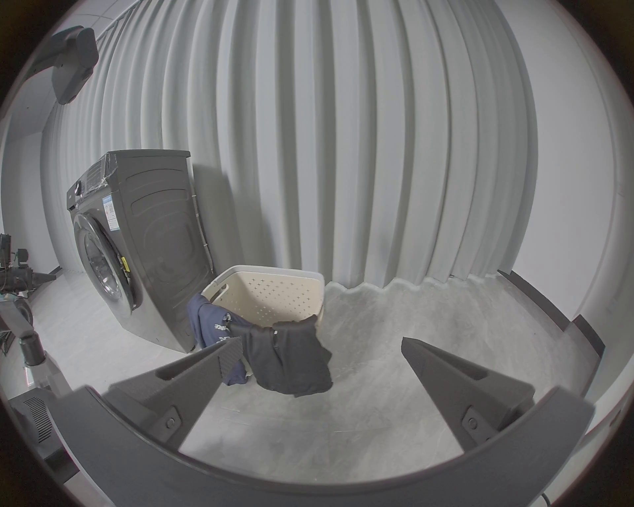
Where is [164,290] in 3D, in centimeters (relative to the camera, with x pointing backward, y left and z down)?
(-50.3, 57.3, 14.0)

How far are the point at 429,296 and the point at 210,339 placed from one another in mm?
1133

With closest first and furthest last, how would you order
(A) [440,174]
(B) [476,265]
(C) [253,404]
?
(C) [253,404]
(A) [440,174]
(B) [476,265]

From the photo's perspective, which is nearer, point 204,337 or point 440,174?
point 204,337

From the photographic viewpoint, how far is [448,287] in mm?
1008

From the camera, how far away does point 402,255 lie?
40.04 inches

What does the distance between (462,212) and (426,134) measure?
1.580 ft

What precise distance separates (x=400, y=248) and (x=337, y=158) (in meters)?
0.63

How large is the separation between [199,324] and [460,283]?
4.965ft

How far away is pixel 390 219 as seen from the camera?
0.85 meters

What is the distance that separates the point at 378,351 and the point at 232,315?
0.59 metres

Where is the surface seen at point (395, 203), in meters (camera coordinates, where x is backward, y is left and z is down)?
(-0.803, -0.391, -0.252)

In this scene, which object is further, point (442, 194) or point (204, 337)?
point (442, 194)

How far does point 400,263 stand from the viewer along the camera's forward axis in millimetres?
1046

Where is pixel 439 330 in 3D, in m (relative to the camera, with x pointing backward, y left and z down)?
(-0.700, -0.606, 0.386)

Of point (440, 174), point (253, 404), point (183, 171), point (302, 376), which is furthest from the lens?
point (440, 174)

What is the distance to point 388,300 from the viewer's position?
945mm

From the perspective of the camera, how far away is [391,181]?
77.5cm

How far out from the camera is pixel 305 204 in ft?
2.80

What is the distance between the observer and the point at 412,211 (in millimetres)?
888

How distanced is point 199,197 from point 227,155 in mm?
264

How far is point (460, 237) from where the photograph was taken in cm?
86.1

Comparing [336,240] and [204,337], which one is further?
[336,240]
